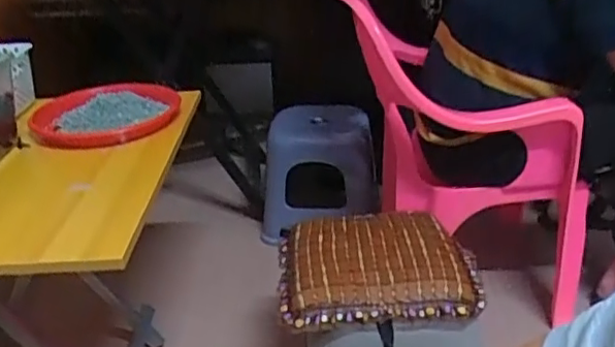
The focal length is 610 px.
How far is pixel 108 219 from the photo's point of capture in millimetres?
1105

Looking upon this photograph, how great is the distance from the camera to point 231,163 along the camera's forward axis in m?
1.625

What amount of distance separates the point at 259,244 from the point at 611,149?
34.44 inches

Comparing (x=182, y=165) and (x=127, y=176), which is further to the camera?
(x=182, y=165)

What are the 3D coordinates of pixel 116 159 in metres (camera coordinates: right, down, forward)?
(-0.314, -0.023, 1.001)

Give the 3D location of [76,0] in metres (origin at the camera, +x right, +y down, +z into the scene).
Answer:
(-0.580, -0.435, 1.536)

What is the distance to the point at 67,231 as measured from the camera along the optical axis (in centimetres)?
112.1

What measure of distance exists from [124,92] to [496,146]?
69.6 centimetres

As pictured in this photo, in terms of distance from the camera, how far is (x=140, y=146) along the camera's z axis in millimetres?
982

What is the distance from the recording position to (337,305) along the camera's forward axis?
0.869m

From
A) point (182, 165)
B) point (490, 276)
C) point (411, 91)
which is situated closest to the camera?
point (411, 91)

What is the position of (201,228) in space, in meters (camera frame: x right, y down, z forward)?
(-0.276, 0.144, 1.595)

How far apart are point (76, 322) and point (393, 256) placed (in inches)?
27.06

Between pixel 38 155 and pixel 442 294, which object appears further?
pixel 38 155

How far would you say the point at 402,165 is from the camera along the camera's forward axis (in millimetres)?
1301

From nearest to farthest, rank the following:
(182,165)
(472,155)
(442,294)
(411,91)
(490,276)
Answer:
1. (442,294)
2. (411,91)
3. (472,155)
4. (490,276)
5. (182,165)

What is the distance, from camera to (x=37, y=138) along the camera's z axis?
1001 millimetres

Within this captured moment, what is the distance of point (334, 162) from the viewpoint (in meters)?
1.516

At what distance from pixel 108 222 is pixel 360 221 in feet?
1.496

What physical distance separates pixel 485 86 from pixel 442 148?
167 millimetres

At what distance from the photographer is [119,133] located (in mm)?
990

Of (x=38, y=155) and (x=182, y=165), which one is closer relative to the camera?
(x=38, y=155)

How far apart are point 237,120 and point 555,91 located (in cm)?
112.1
